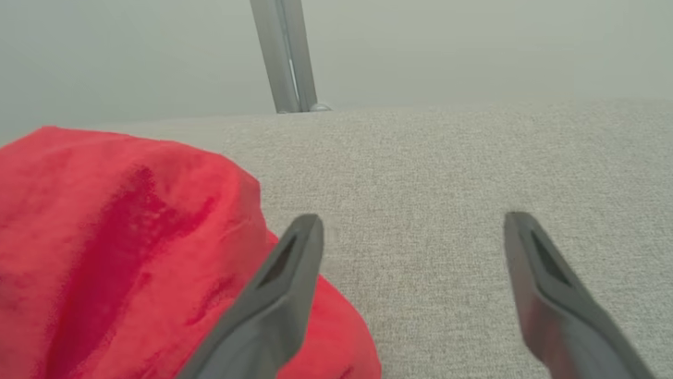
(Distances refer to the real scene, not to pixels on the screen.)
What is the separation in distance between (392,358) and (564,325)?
14.6cm

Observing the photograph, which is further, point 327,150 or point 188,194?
point 327,150

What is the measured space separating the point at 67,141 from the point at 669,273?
0.286 meters

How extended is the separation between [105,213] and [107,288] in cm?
2.4

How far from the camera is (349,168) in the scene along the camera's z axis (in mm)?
342

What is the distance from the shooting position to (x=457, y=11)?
674 millimetres

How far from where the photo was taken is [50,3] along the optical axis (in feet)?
2.428

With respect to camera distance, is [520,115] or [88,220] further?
[520,115]

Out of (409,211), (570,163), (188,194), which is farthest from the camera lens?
(570,163)

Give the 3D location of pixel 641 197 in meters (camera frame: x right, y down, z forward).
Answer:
(0.200, 0.005, 0.276)

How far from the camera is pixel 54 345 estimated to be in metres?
0.141

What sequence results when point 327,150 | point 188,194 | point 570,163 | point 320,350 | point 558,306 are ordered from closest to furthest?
point 558,306 → point 320,350 → point 188,194 → point 570,163 → point 327,150

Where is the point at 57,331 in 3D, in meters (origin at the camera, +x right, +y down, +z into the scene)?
(-0.080, 0.041, 0.142)

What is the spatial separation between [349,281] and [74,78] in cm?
74.7

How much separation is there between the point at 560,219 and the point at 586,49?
534 millimetres

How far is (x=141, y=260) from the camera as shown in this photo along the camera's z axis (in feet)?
0.541

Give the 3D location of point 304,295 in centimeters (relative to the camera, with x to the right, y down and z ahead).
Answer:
(-0.6, 2.1, 9.3)

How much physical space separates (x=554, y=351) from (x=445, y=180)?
24.6 cm

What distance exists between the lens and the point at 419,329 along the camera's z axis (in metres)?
0.216

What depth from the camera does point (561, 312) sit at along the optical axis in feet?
0.238

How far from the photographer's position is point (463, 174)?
0.319 meters

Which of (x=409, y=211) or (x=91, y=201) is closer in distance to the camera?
(x=91, y=201)

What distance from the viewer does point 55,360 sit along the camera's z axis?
0.466ft
